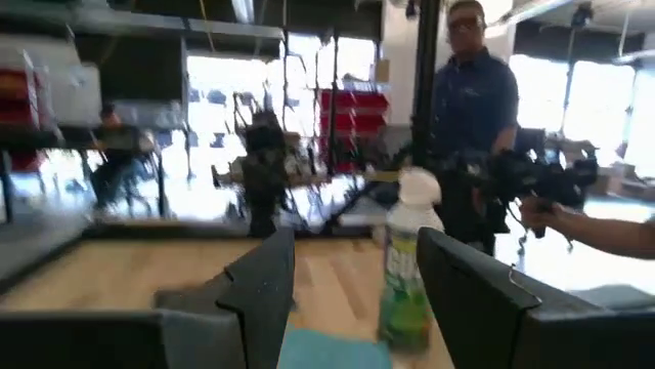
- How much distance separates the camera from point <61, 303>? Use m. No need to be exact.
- Its depth is about 0.44 m.
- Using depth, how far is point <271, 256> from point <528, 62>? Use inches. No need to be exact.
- 195 in or so.
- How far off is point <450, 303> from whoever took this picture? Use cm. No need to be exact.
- About 8 cm.
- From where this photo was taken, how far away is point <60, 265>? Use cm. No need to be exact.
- Roughly 54 cm.
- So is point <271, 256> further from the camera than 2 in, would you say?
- Yes
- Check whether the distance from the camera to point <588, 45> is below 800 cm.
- Yes
